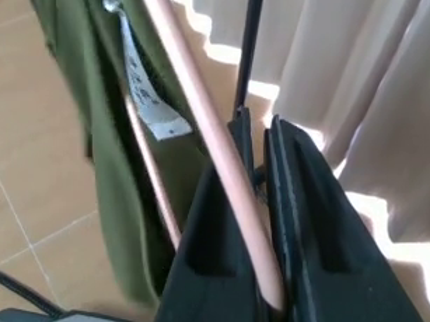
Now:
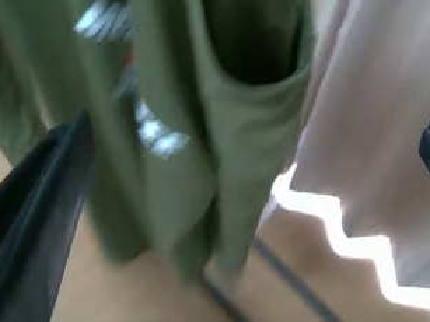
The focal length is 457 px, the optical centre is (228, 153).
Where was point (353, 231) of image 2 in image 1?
[399, 237]
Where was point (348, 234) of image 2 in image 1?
[393, 239]
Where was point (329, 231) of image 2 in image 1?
[376, 232]
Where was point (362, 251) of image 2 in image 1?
[407, 256]
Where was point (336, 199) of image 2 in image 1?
[384, 202]
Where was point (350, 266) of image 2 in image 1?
[394, 271]
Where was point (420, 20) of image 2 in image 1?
out of view
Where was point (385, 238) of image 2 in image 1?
out of view
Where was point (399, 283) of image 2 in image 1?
out of view
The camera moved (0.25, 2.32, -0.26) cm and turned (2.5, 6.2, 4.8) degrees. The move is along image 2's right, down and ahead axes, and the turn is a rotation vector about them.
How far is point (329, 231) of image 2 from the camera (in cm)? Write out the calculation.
Same point in image 1: (376, 232)
Lens distortion: small
Corrected for the turn = (376, 232) rotated by (-2.5, -6.2, -4.8) degrees = (331, 240)
Disparity in y = 240 - 231 = 9 px, too small to triangulate
Estimated depth ≈ 117.3 cm
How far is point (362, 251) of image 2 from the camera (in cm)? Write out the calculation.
Same point in image 1: (407, 256)
Lens distortion: small
Corrected for the turn = (407, 256) rotated by (-2.5, -6.2, -4.8) degrees = (362, 260)
Disparity in y = 260 - 251 = 9 px, too small to triangulate
Estimated depth ≈ 114.5 cm
